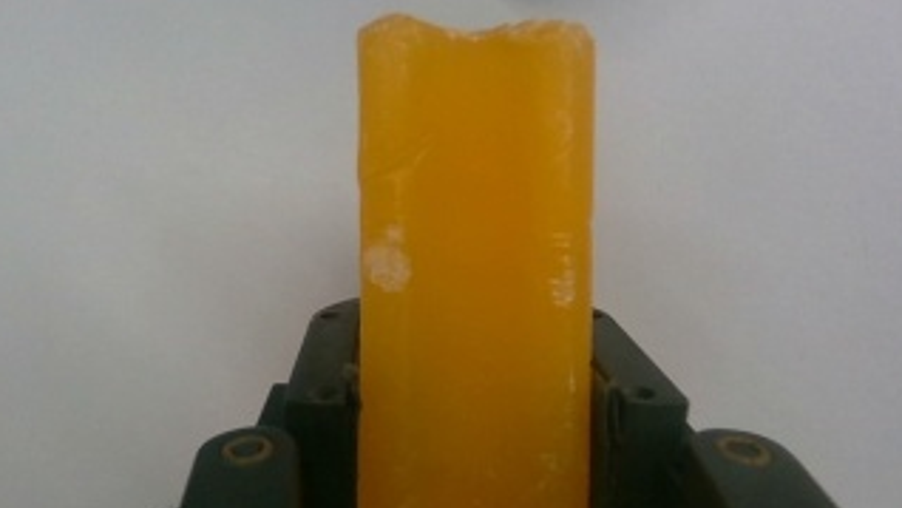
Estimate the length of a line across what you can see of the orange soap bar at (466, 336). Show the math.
Actual span: about 3.1 cm
Endpoints: (361, 336), (588, 336)
Span in the image = 588 - 361 = 227 px
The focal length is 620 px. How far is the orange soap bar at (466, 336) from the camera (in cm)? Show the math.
Distance from the camera = focal length * actual span / span in the image = 620 * 3.1 / 227 = 8.5 cm
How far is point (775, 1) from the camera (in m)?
0.213
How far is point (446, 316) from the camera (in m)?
0.083
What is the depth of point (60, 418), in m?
0.178
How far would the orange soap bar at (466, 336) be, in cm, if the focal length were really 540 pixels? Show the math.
Distance from the camera = focal length * actual span / span in the image = 540 * 3.1 / 227 = 7.4 cm
